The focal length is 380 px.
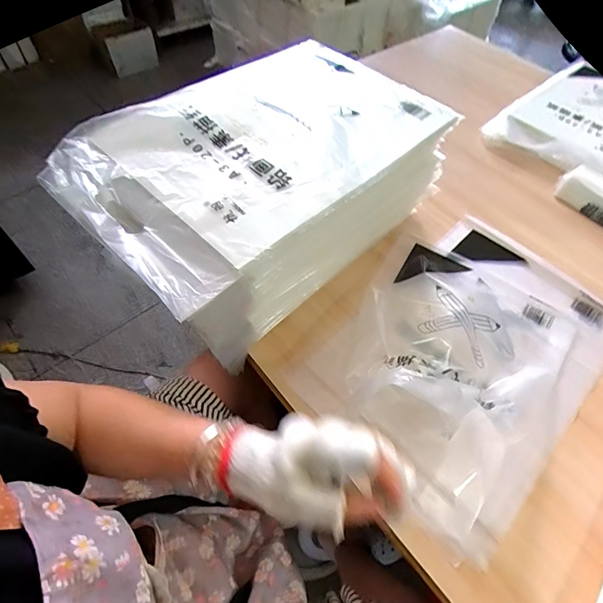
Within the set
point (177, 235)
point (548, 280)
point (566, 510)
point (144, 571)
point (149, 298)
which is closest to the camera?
point (144, 571)

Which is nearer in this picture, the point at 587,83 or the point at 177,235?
the point at 177,235

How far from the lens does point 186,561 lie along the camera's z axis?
47.1cm

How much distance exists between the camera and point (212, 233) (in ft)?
1.348

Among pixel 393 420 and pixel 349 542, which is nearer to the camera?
pixel 393 420

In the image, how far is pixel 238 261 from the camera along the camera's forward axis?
0.391 metres

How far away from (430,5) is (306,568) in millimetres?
2320

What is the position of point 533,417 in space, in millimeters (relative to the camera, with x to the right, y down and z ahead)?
(301, 150, 498)

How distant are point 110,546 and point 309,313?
1.370 feet

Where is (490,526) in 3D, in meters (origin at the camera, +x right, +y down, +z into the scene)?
(0.222, 0.264, 0.451)

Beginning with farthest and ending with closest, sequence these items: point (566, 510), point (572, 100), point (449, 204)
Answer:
point (572, 100), point (449, 204), point (566, 510)

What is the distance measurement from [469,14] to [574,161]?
1742 mm

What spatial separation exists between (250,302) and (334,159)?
211 mm

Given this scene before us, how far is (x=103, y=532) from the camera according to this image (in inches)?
10.99

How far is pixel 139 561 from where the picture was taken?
0.983 ft

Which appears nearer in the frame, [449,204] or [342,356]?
[342,356]

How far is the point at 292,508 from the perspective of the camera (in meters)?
0.267

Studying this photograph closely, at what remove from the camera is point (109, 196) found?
0.450 m

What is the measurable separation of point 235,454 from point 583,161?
924 millimetres

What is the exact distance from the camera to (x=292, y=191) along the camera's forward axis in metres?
0.448

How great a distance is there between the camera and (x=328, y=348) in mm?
593

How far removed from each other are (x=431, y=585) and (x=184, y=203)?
1.686 ft

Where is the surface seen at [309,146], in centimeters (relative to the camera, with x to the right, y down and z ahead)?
(1.1, -19.8, 49.2)
